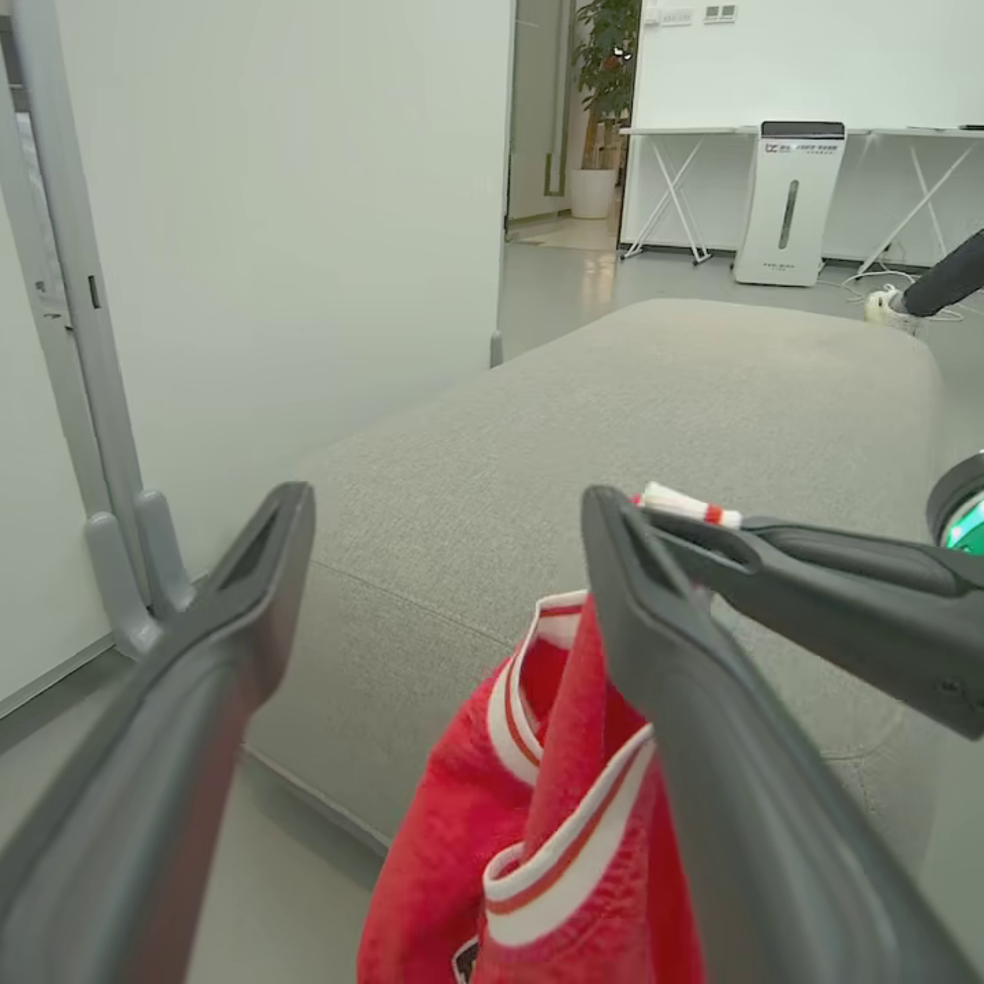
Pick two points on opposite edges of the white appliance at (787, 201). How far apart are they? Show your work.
Actual size ≈ 34.5 cm
Edges: (749, 195), (828, 209)
Apparent size = √((828 - 749)² + (209 - 195)²) = 80 px
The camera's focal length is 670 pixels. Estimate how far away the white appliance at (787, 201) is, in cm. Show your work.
Depth = focal length × actual size / apparent size = 670 × 34.5 / 80 = 288.9 cm
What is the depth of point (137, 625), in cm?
81.2
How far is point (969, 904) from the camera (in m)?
0.578
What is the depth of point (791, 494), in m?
0.537
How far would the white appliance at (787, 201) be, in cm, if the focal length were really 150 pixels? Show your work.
Depth = focal length × actual size / apparent size = 150 × 34.5 / 80 = 64.7 cm
